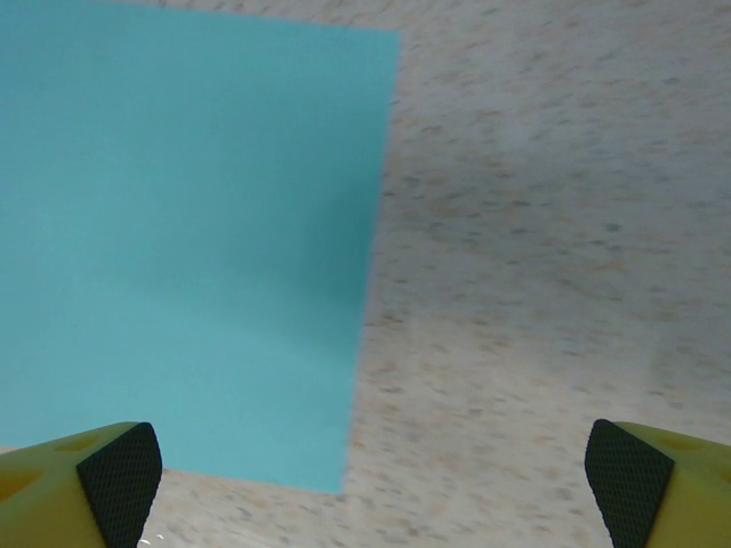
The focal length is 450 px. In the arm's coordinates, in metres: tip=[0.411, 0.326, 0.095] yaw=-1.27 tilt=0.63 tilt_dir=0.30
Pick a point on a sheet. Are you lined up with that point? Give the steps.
Sheet: pixel (184, 240)
Spot straight below the gripper: (372, 403)
Gap right in the picture ≈ -0.075 m
Gap up in the picture ≈ 0.065 m
Picture right, in the arm's axes = (cos(yaw), sin(yaw)) = (cos(-1.27), sin(-1.27)) = (0.296, -0.955)
Picture up, in the arm's axes = (-sin(yaw), cos(yaw)) = (0.955, 0.296)
Move = gap right × picture right + gap up × picture up = -0.075 × (0.296, -0.955) + 0.065 × (0.955, 0.296) = (0.040, 0.091) m
Goal = tip + move = (0.411, 0.326) + (0.040, 0.091) = (0.451, 0.417) m
Distance to move = √(0.040² + 0.091²) = 0.099 m
Lined up (within 0.02 m)? 0.099 ≥ 0.02, so no
